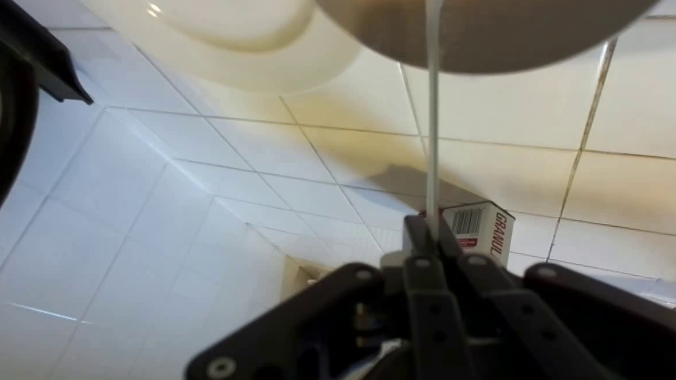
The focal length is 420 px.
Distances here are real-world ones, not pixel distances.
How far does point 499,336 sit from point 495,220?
12.25 inches

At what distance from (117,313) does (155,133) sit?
0.232m

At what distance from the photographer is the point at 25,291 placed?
441mm

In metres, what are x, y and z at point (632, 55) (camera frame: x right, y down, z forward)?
(0.147, -0.067, 0.208)

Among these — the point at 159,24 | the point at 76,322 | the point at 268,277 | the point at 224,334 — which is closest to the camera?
the point at 159,24

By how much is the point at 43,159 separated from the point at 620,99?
0.502 meters

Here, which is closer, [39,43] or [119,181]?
[39,43]

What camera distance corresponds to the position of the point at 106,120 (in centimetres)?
49.7

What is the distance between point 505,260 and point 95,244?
1.484 feet

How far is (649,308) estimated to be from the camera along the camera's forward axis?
0.102m

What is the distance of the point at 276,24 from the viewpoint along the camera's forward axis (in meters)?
0.252

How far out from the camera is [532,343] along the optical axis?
8.5 centimetres

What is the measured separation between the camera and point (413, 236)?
0.150 metres

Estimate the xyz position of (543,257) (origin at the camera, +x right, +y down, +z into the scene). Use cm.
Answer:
(22.8, 7.5, 46.4)

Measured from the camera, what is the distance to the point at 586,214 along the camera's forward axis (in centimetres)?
35.5

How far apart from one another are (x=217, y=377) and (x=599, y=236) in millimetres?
399

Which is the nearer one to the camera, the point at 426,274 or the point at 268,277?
the point at 426,274

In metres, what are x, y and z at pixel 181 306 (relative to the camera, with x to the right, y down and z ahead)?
(-0.234, 0.175, 0.643)

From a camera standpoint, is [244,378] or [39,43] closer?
[244,378]

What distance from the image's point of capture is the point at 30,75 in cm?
37.5

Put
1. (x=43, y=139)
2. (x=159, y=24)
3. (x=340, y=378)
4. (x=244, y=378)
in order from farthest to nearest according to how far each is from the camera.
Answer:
(x=43, y=139)
(x=159, y=24)
(x=340, y=378)
(x=244, y=378)

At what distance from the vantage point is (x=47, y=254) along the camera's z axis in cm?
45.6

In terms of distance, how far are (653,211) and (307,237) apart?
0.496 m
